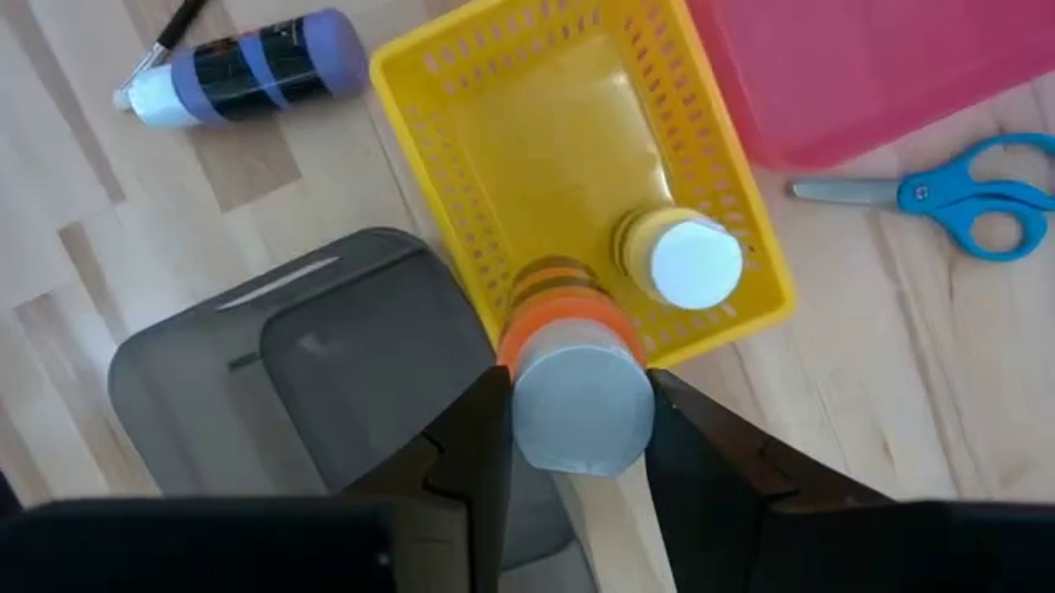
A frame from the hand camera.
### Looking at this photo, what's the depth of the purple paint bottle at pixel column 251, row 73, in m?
The purple paint bottle at pixel column 251, row 73 sits about 0.227 meters away.

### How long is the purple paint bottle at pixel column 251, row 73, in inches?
It's 4.2 inches long.

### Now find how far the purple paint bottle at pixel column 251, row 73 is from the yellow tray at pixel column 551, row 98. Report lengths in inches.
The distance is about 5.2 inches.

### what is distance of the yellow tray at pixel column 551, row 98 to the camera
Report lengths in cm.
Looks like 24.9 centimeters.

